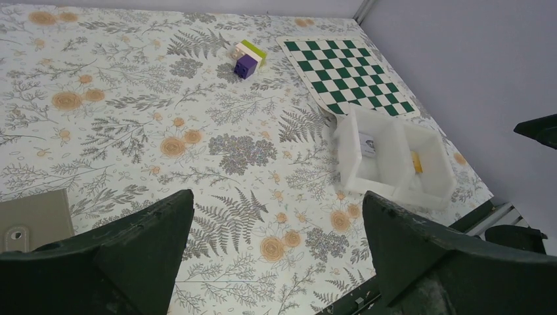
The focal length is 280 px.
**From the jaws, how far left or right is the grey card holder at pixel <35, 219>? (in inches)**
Centering the tool tip on the grey card holder at pixel <35, 219> calls for a sideways translation of 11.8 inches left.

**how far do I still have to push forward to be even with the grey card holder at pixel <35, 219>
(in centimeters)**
Moving straight along its axis, the tool tip reaches the level of the grey card holder at pixel <35, 219> after 8.4 centimeters.

